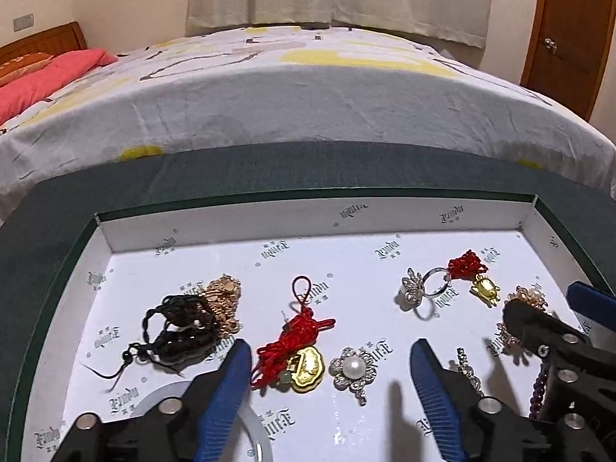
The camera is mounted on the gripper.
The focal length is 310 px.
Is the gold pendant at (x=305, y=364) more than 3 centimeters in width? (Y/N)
N
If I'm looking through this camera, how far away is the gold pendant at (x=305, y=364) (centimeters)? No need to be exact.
Maybe 13 centimeters.
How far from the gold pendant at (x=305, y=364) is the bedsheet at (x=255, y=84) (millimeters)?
It comes to 338 millimeters.
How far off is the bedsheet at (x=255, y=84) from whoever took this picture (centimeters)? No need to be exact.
32 centimeters from the camera.
